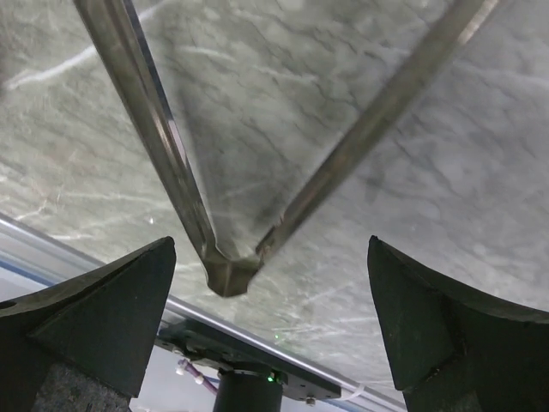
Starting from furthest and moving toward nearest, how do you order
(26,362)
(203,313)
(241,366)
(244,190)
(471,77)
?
(241,366)
(203,313)
(244,190)
(471,77)
(26,362)

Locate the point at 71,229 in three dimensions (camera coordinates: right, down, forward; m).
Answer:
(-0.126, 0.015, 0.202)

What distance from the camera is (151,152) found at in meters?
0.14

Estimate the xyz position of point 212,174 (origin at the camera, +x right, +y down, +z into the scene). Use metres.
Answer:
(-0.030, -0.013, 0.150)

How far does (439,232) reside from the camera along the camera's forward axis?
157mm

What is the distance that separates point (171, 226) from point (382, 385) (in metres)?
0.29

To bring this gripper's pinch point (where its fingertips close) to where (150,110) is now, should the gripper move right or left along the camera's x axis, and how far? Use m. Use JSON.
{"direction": "left", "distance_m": 0.043}

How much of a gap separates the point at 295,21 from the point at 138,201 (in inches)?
4.68

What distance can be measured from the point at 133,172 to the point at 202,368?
305 millimetres

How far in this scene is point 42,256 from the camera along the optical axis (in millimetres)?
232

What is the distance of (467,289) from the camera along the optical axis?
0.295ft

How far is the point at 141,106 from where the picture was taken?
0.406 feet

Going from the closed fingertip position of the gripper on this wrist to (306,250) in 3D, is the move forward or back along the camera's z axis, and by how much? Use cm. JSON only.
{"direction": "forward", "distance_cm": 3.4}

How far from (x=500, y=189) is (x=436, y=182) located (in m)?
0.03

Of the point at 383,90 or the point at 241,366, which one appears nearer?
the point at 383,90

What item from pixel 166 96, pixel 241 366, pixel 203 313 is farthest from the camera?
pixel 241 366

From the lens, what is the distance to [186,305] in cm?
26.0

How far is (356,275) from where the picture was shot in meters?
0.20

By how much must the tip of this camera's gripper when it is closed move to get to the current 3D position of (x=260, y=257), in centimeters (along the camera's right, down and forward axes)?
(-0.6, 1.2, 4.4)

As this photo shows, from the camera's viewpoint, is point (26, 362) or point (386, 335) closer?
point (26, 362)

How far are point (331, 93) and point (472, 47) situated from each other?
43 mm

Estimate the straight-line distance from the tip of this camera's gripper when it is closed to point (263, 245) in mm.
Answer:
35

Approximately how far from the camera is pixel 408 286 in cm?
10.0

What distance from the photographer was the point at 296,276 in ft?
0.67

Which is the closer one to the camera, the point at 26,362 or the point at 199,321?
the point at 26,362

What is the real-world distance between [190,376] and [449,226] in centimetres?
38.4

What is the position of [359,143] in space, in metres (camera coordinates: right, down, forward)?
(0.030, -0.023, 0.126)
